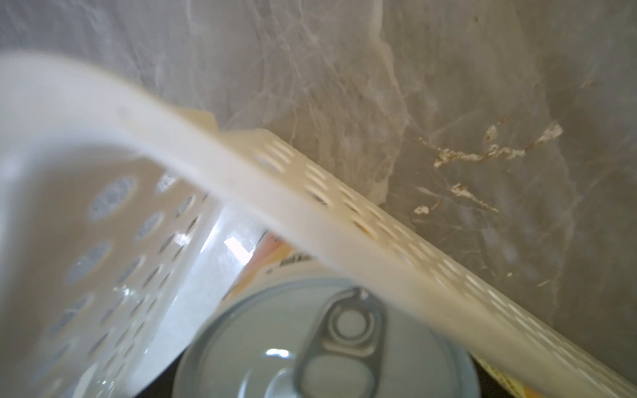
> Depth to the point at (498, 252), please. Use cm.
12.4
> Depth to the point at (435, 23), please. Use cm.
9.4
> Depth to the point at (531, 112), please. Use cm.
10.5
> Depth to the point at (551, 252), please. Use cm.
12.5
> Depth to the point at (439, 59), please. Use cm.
9.7
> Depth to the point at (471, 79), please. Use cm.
10.0
